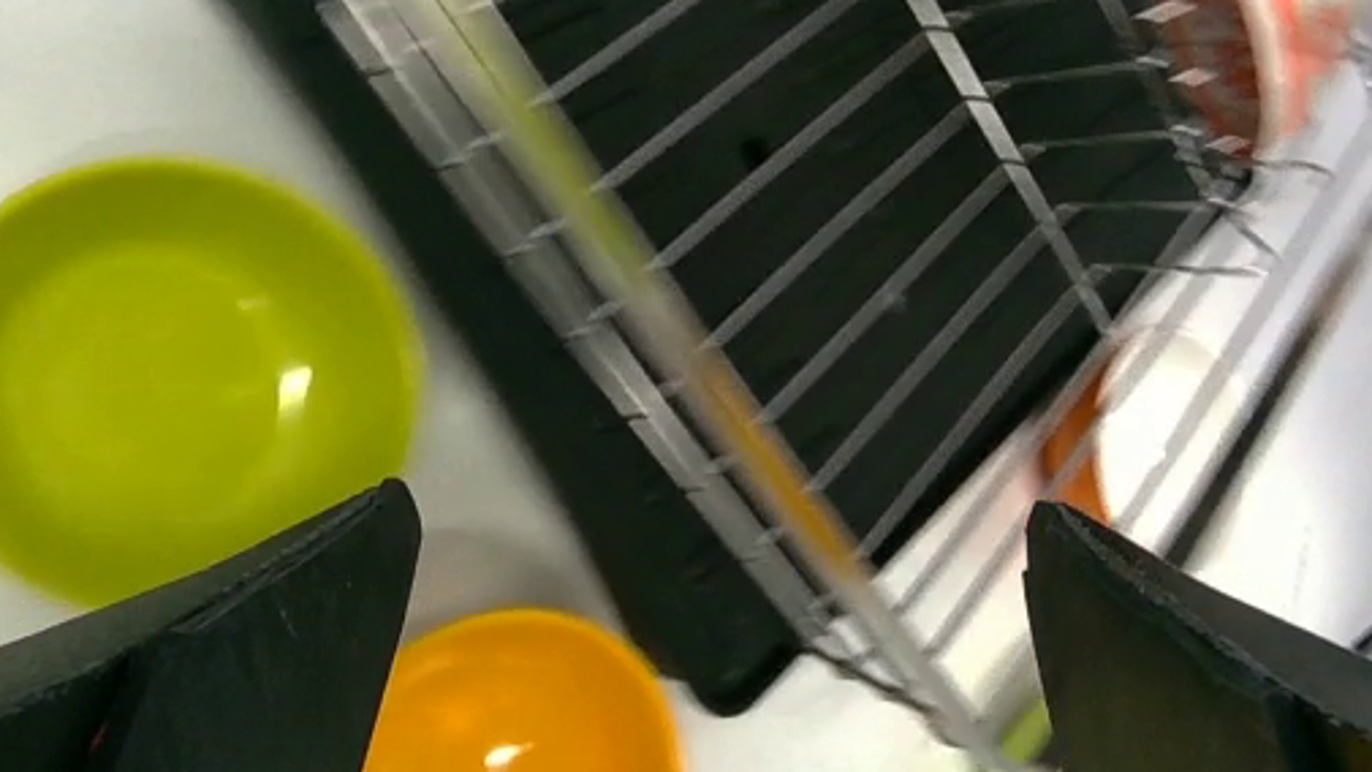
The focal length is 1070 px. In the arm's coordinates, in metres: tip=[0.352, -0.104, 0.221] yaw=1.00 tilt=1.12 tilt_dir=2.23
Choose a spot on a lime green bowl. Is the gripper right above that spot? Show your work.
Lime green bowl: pixel (169, 360)
Spot straight below the gripper: (347, 523)
Gap right in the image ≈ -0.052 m
Gap up in the image ≈ 0.044 m
Image right, in the arm's axes = (cos(yaw), sin(yaw)) = (cos(1.00), sin(1.00)) = (0.540, 0.841)
Image up, in the arm's axes = (-sin(yaw), cos(yaw)) = (-0.841, 0.540)
Move = gap right × image right + gap up × image up = -0.052 × (0.540, 0.841) + 0.044 × (-0.841, 0.540) = (-0.065, -0.020) m
Goal = tip + move = (0.352, -0.104) + (-0.065, -0.020) = (0.287, -0.124) m
Distance to move = √((-0.065)² + (-0.020)²) = 0.068 m
Lined up (within 0.02 m)? 0.068 ≥ 0.02, so no
